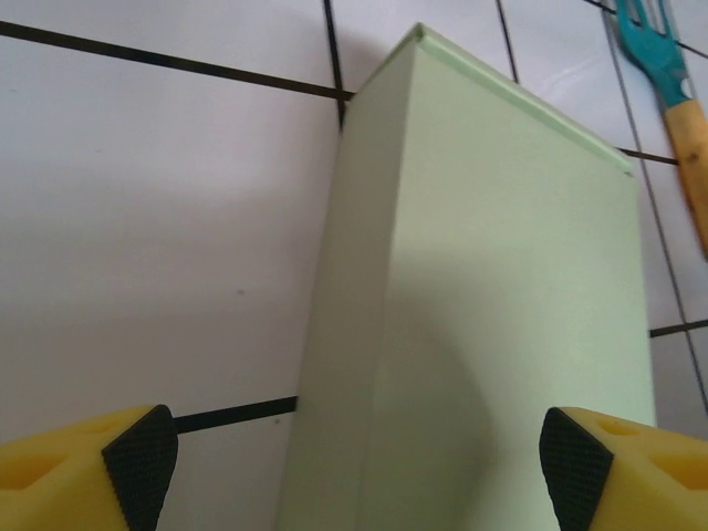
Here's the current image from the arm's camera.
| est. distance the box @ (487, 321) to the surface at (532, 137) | 6 centimetres |
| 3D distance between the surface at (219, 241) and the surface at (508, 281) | 8 centimetres |
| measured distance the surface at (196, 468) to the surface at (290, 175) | 9 centimetres |
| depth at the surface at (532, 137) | 13 centimetres |
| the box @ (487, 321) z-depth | 11 centimetres |
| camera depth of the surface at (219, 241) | 12 centimetres |
